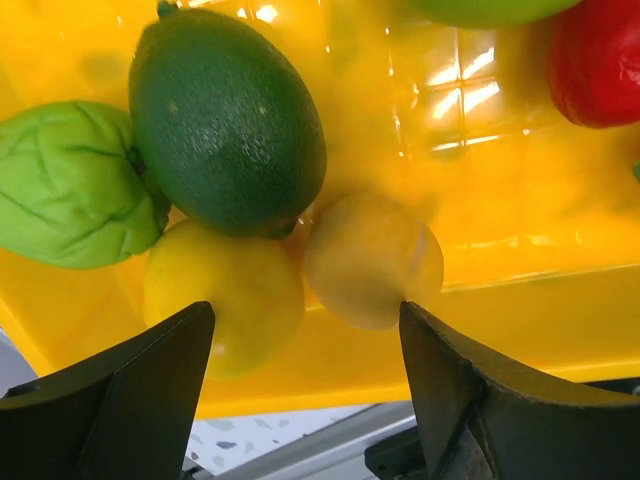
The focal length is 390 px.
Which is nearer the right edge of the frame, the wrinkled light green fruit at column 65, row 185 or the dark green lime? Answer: The dark green lime
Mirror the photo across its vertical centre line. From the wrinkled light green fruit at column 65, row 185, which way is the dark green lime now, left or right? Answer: Left
